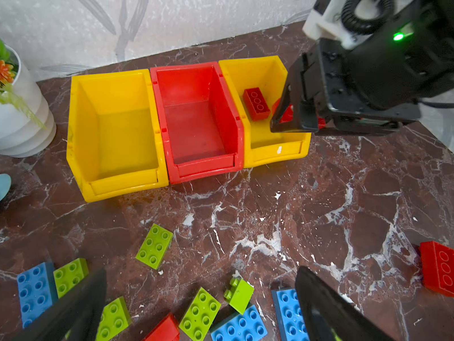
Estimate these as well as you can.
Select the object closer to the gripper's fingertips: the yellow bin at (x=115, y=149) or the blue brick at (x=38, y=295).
the blue brick
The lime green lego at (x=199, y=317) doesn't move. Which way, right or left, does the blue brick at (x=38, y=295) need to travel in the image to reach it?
right
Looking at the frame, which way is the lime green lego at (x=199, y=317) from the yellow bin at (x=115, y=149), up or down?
down
